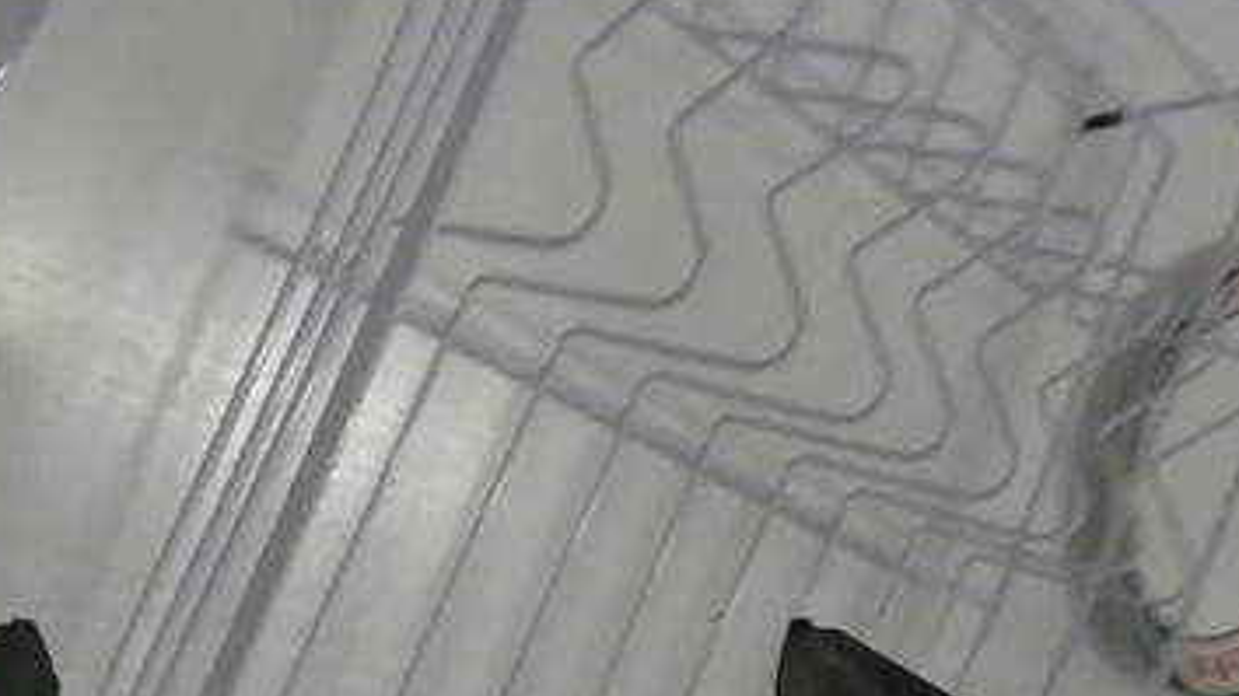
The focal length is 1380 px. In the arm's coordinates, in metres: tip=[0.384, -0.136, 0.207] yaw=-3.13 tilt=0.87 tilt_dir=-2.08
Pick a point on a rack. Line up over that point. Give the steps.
Rack: at (810, 96)
Where the gripper would land: (4, 463)
Gap right in the picture ~ 0.230 m
Gap up in the picture ~ 0.094 m
Picture right, in the arm's axes = (cos(yaw), sin(yaw)) = (cos(-3.13), sin(-3.13)) = (-1.000, -0.012)
Picture up, in the arm's axes = (-sin(yaw), cos(yaw)) = (0.012, -1.000)
Move = gap right * picture right + gap up * picture up = 0.230 * (-1.000, -0.012) + 0.094 * (0.012, -1.000) = (-0.229, -0.097) m
Goal = tip + move = (0.384, -0.136) + (-0.229, -0.097) = (0.155, -0.233) m
Length of the move = sqrt((-0.229)**2 + (-0.097)**2) = 0.249 m
Lined up before the move (within 0.02 m)? 0.249 >= 0.02, so no
